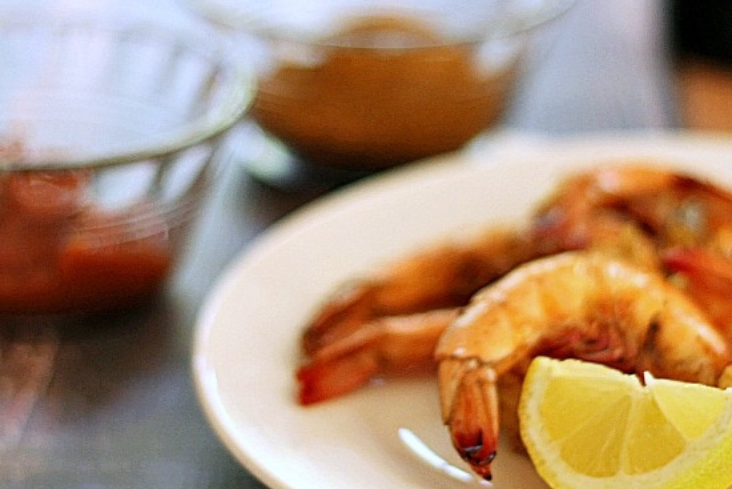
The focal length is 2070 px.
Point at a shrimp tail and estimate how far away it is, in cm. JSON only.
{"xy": [373, 355], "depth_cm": 51.1}
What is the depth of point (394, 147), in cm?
62.8
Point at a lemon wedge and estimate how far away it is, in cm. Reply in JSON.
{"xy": [638, 437], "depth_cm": 45.6}
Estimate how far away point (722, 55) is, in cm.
73.9
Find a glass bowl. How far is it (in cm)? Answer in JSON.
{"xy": [379, 31], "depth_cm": 63.3}
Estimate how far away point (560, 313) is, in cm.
49.0
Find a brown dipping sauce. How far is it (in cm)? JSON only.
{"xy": [381, 95], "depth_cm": 61.3}
